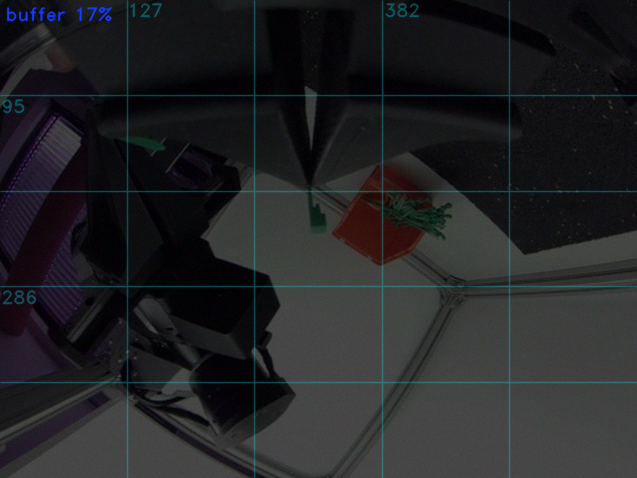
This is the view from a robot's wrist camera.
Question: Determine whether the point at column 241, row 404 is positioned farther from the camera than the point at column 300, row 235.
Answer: no

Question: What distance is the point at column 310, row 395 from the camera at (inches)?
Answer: 29.2 inches

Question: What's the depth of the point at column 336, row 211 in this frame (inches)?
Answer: 32.9 inches

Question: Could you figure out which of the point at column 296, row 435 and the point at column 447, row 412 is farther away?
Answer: the point at column 296, row 435

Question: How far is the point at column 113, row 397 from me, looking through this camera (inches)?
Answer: 21.6 inches

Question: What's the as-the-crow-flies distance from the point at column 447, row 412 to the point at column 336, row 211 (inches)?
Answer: 23.5 inches

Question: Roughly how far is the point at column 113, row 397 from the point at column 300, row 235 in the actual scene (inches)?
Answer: 26.5 inches

